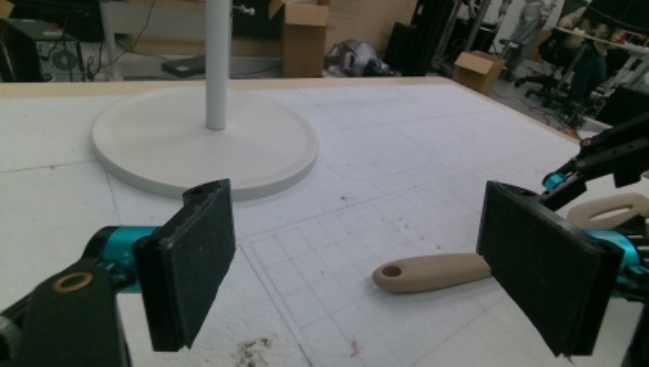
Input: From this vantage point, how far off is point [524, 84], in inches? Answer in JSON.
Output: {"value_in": 145.3}
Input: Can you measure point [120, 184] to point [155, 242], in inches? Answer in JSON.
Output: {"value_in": 9.0}
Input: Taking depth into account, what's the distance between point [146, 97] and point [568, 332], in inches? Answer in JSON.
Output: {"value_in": 15.8}
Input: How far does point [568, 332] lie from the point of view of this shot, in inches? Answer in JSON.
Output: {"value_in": 2.6}
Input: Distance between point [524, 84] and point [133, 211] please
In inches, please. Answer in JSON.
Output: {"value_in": 170.7}
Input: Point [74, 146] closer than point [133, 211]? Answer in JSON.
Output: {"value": false}
